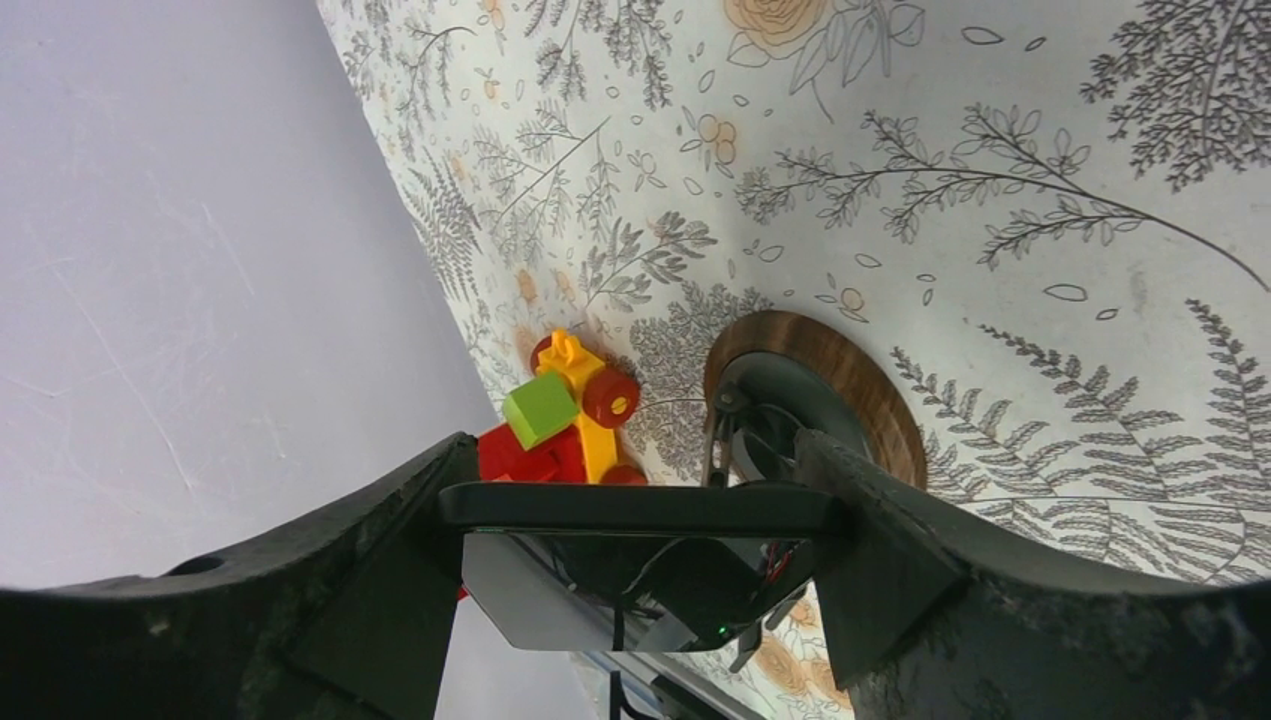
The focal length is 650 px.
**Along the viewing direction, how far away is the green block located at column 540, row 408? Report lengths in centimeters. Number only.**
30.1

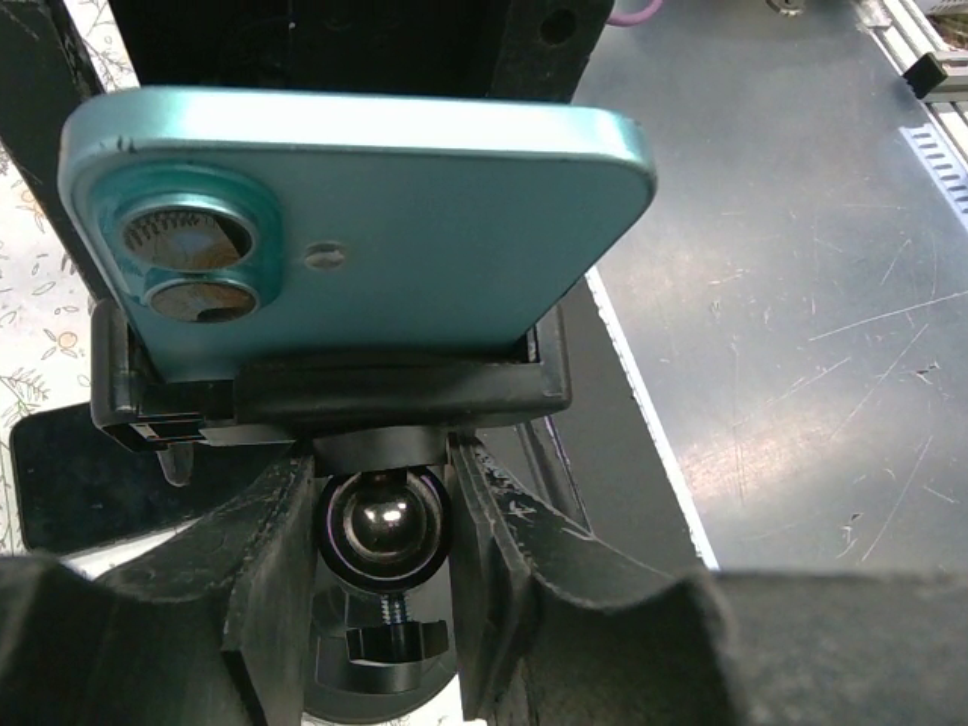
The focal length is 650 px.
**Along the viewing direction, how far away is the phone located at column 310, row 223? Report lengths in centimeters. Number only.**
7.7

